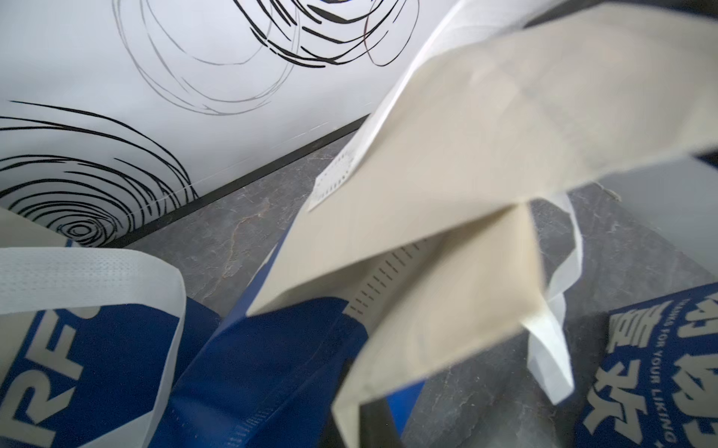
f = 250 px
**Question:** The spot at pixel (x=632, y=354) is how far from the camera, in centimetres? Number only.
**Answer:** 25

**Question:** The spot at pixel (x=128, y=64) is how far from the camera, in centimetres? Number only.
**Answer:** 26

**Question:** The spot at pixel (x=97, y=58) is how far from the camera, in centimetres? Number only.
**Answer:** 25

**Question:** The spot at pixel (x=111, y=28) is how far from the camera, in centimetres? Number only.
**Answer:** 24

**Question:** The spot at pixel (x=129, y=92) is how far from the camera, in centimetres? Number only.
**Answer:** 28

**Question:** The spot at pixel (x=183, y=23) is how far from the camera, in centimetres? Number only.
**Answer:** 27

